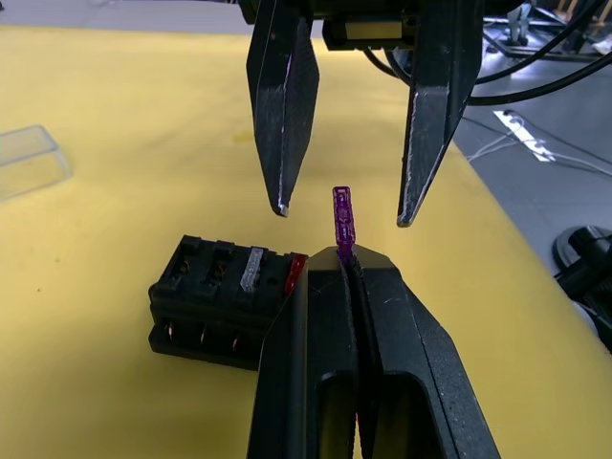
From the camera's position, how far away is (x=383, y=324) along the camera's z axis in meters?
0.065

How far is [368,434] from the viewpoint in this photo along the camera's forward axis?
0.066 m

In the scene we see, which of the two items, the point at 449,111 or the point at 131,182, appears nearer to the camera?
the point at 449,111

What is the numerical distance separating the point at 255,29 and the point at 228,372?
124 mm

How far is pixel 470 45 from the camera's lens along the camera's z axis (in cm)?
9.6

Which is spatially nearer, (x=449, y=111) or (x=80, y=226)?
(x=449, y=111)

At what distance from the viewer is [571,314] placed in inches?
6.99

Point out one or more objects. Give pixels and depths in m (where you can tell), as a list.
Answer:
- purple fuse [343, 215]: 0.100 m
- clear cover [30, 162]

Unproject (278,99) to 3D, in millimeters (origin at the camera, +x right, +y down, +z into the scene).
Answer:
(-8, -34, 104)

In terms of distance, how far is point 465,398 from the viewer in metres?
0.058

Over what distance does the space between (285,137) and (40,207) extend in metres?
0.178

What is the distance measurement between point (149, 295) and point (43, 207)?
11.2 cm

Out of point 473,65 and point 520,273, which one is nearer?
point 473,65

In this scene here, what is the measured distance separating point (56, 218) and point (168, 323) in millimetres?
108

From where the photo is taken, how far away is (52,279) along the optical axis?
17.4 cm

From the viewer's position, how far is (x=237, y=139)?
273 mm

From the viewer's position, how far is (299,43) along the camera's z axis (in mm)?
112

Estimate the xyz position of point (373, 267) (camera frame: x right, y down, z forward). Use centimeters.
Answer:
(1.4, 0.9, 7.8)
